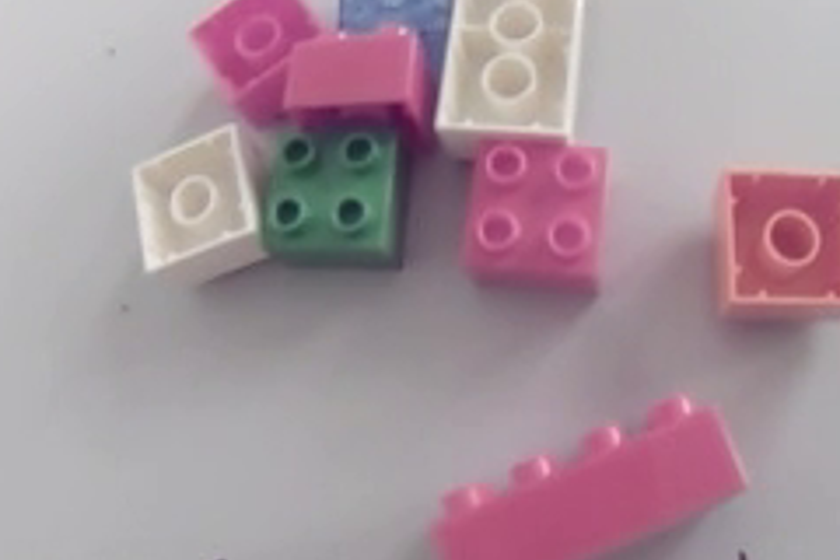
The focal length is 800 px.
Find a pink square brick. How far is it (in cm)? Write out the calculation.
Pixel: (544, 180)
Edge pixels: (470, 208), (599, 219)
Size in the image = sqrt((599 - 470)^2 + (219 - 208)^2) = 129 px
Actual size ≈ 2.9 cm
Depth = focal length * actual size / size in the image = 800 * 2.9 / 129 = 18.0 cm
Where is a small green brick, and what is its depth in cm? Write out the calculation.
Pixel: (334, 176)
Edge pixels: (267, 199), (397, 199)
Size in the image = 397 - 267 = 130 px
Actual size ≈ 3.2 cm
Depth = focal length * actual size / size in the image = 800 * 3.2 / 130 = 19.7 cm
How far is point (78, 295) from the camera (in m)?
0.216
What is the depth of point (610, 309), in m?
0.191
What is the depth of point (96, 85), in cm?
22.6
